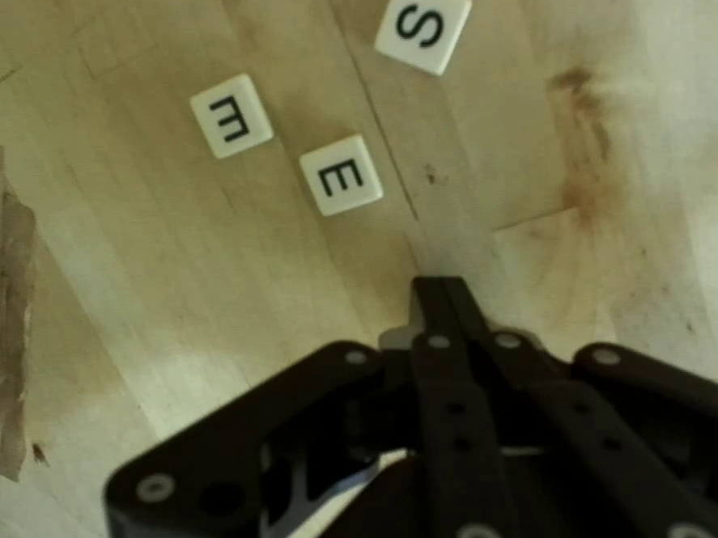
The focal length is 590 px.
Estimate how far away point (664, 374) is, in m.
0.114
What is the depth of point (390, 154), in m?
0.163
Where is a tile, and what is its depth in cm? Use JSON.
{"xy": [426, 14], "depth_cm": 14.4}
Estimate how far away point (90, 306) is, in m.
0.208
